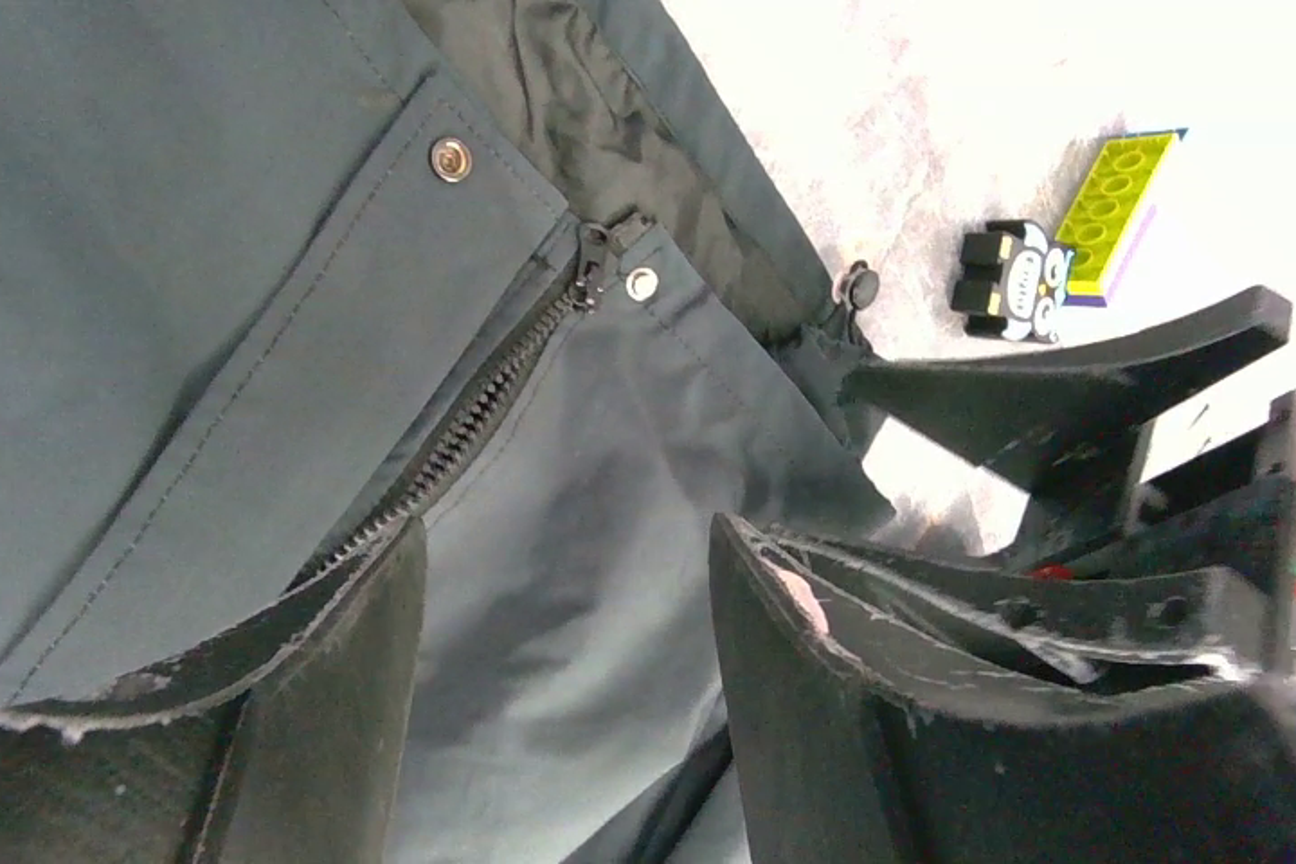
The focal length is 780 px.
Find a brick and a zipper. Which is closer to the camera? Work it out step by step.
Brick: at (1115, 189), depth ≈ 39.2 cm
Zipper: at (468, 423), depth ≈ 21.7 cm
Compare the depths: 21.7 < 39.2
Closer to the camera: zipper
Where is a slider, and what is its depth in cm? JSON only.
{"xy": [587, 274], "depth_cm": 23.4}
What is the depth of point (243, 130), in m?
0.176
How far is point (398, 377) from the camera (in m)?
0.207
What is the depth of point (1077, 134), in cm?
39.3
